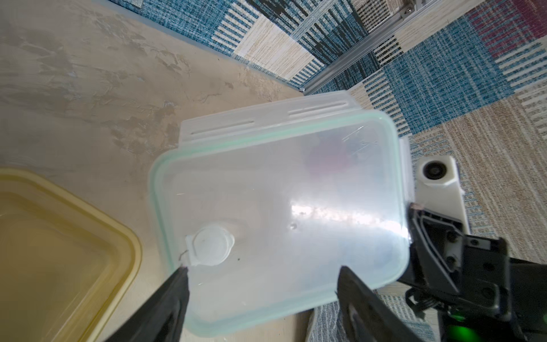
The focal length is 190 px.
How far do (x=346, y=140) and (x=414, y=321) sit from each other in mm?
708

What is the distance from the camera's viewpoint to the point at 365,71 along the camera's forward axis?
615mm

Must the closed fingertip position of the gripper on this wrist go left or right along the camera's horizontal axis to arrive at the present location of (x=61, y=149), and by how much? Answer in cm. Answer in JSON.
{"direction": "left", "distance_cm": 21.0}

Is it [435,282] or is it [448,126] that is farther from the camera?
[448,126]

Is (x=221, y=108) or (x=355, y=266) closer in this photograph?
(x=355, y=266)

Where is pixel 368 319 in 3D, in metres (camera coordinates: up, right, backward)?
(-0.052, 0.038, -0.069)

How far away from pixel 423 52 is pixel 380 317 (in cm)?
69.0

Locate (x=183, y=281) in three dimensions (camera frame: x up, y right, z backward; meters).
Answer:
(-0.049, -0.037, -0.087)

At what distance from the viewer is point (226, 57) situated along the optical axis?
44.0cm

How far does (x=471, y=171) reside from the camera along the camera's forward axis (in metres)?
0.47

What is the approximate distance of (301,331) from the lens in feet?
1.09

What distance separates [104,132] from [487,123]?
75.4 centimetres

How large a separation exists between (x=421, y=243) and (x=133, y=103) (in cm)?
36.0

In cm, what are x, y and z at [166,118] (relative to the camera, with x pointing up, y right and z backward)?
(6.7, -14.8, -28.9)

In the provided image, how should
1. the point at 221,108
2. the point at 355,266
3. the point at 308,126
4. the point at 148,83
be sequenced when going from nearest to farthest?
1. the point at 308,126
2. the point at 355,266
3. the point at 148,83
4. the point at 221,108

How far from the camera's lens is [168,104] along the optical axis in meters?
0.30

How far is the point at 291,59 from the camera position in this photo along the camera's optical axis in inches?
22.22

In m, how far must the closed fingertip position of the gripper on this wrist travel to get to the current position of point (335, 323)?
0.40

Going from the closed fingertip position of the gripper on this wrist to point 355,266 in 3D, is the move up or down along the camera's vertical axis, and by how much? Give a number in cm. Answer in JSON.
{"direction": "down", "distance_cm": 2.8}

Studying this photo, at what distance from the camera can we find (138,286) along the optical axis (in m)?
0.20

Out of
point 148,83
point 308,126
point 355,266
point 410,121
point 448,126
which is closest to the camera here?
point 308,126

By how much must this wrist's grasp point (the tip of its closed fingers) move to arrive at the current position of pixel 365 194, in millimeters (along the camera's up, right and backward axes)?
(29, 80, -56)

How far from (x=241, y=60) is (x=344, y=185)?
0.47m

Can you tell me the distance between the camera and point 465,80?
0.47 m

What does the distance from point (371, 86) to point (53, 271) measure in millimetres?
757

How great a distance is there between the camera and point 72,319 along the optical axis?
6.48 inches
